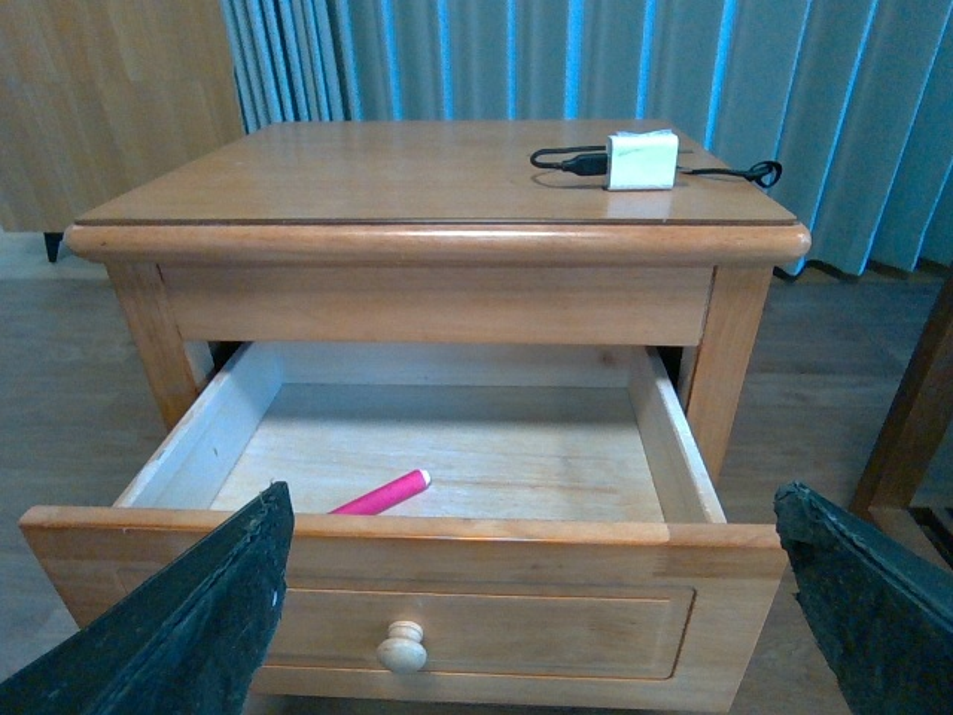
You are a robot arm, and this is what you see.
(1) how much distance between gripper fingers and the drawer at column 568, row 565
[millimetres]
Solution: 202 millimetres
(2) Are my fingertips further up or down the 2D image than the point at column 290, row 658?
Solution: up
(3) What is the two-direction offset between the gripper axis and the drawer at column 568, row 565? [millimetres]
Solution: 35 millimetres right, then 156 millimetres down
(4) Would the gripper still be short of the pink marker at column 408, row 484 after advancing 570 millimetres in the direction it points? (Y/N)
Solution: N
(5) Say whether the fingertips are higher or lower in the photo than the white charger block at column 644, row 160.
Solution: lower
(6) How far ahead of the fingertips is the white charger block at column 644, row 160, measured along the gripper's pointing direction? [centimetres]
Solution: 35.5 centimetres
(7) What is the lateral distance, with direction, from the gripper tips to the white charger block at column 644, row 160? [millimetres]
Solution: 108 millimetres right
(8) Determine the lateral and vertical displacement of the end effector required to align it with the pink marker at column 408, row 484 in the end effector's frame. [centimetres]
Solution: 6.0 centimetres left, then 22.8 centimetres down
